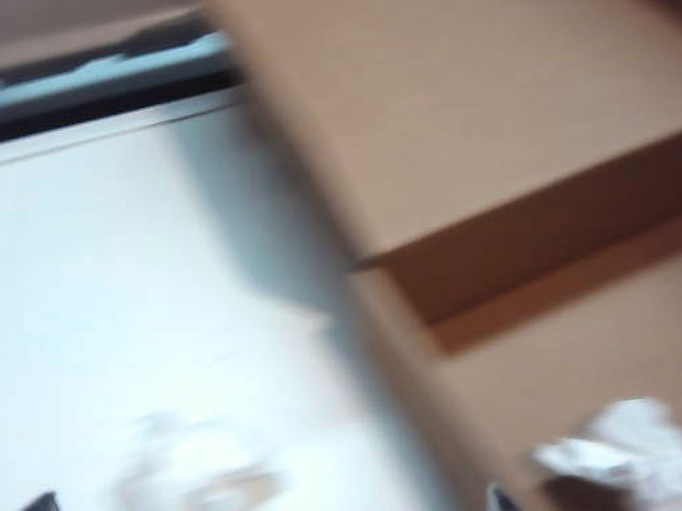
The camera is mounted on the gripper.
The camera's distance to the spot at [510, 284] comes out to 26.6 centimetres.
Seen from the camera, the spot at [675, 89] lies at a depth of 25.7 centimetres.
The distance from the camera to the spot at [662, 300] is 26.3 centimetres.
The spot at [558, 390] lies at roughly 23.8 centimetres from the camera.
Measured from the camera, the spot at [325, 291] is 26.6 centimetres away.
The segment joining the spot at [325, 291] and the spot at [510, 284] has a length of 8.0 centimetres.
The spot at [338, 279] lies at a distance from the spot at [662, 300] of about 13.7 centimetres.
